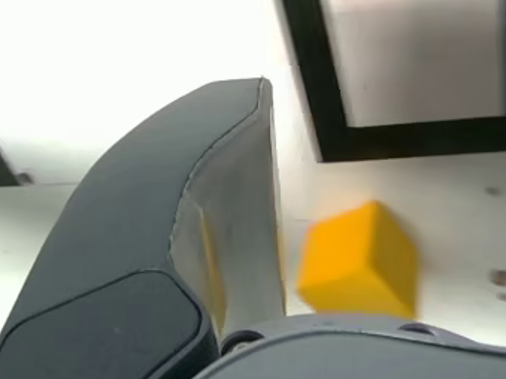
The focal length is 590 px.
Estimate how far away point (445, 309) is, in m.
0.305
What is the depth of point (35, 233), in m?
0.346
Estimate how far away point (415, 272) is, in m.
0.272
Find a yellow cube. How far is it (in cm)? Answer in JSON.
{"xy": [360, 260], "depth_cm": 24.4}
